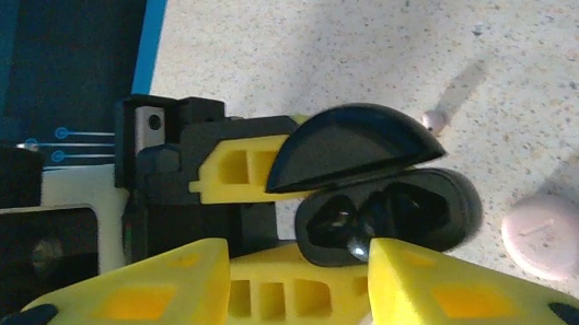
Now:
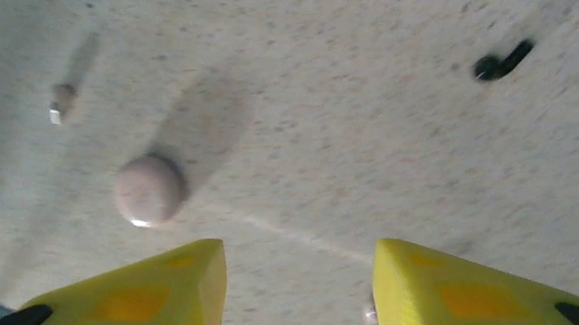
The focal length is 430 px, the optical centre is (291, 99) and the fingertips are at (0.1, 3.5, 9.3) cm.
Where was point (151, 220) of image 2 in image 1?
[557, 271]
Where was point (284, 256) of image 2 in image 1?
out of view
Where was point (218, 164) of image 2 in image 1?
out of view
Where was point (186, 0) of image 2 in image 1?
out of view
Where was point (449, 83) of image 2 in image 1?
out of view
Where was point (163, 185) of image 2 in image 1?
out of view
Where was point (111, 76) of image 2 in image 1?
[496, 104]
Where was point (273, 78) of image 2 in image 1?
out of view
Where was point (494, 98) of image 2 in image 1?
out of view
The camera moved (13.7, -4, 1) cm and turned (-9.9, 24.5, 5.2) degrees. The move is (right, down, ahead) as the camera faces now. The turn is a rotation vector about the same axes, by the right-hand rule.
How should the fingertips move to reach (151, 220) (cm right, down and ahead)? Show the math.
Match in image 1: (557, 271)
Lens distortion: small
Corrected for the turn = (557, 271) rotated by (9.9, -24.5, -5.2) degrees = (348, 158)
Disparity in x = 348 - 151 = 197 px
Pixels from centre = 348 - 291 = 57 px
Depth = (focal length * move right - pixels from centre * move ahead) / disparity = (430 * 13.7 - 57 * 1) / 197 = (5891 - 57) / 197 = 5834 / 197 = 29.6 cm
Right of the camera = (x - centre x) * depth / focal length = (151 - 291) * 29.6 / 430 = -9.6 cm
Down from the camera = (y - centre y) * depth / focal length = (220 - 99) * 29.6 / 430 = 8.3 cm
Offset = (right, down, depth) - fingertips = (-9.6, 8.3, 29.6) - (0.1, 3.5, 9.3) = (-9.7, 4.8, 20.3) cm
Is that point where the fingertips would close? no
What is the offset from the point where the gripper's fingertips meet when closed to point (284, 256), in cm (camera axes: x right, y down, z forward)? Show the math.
Match in image 1: out of view, so can't triangulate
Depth by eye: about 28.2 cm
Right of the camera = (x - centre x) * depth / focal length = (284 - 291) * 28.2 / 430 = -0.5 cm
Down from the camera = (y - centre y) * depth / focal length = (256 - 99) * 28.2 / 430 = 10.3 cm
Offset = (right, down, depth) - fingertips = (-0.5, 10.3, 28.2) - (0.1, 3.5, 9.3) = (-0.6, 6.8, 18.9) cm
Is that point where the fingertips would close? no
